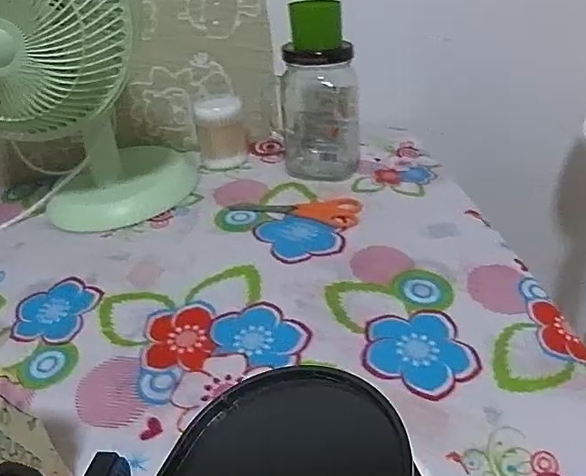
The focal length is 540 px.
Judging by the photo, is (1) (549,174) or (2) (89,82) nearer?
(2) (89,82)

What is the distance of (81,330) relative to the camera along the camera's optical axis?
39.3 centimetres

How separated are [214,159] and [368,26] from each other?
256 millimetres

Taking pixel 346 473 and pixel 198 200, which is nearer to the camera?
pixel 346 473

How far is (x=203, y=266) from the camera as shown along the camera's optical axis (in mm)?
455

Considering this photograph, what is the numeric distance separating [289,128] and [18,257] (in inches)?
12.02

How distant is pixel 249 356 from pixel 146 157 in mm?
335

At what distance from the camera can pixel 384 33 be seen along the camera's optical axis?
64.8 cm

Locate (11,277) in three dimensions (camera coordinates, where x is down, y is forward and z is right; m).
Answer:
(0.030, 0.467, -0.267)

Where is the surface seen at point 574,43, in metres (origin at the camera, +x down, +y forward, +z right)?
(-0.296, 0.679, 0.407)

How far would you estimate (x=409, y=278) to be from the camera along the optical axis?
424 mm

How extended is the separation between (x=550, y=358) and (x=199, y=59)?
0.504 m

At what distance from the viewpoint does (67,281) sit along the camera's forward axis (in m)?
0.451

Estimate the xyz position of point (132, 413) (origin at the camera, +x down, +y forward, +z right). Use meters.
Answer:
(0.110, 0.320, -0.101)

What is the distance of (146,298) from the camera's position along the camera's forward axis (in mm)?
422

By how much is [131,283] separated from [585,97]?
0.699 metres

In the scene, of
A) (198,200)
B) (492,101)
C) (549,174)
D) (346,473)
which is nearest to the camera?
(346,473)

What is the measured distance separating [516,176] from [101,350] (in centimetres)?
65.8

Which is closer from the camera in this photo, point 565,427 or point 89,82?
point 565,427

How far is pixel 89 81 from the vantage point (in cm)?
41.6

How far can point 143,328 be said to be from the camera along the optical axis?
39.2 cm

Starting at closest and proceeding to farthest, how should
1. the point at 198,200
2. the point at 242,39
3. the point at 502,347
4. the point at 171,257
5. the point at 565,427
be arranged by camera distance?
the point at 565,427
the point at 502,347
the point at 171,257
the point at 198,200
the point at 242,39

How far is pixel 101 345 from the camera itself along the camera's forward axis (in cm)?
37.9
